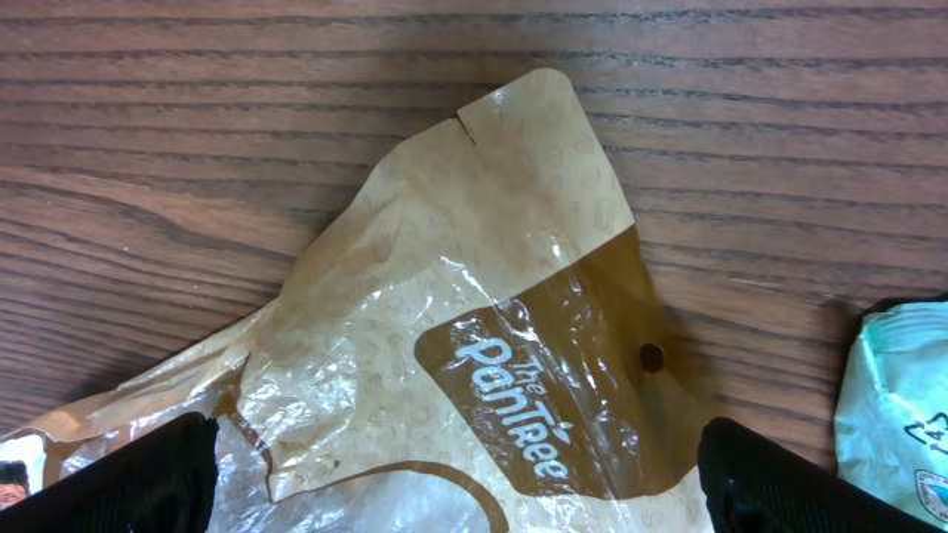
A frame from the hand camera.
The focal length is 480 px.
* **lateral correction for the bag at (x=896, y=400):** right
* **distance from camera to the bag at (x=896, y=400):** 11.0 centimetres
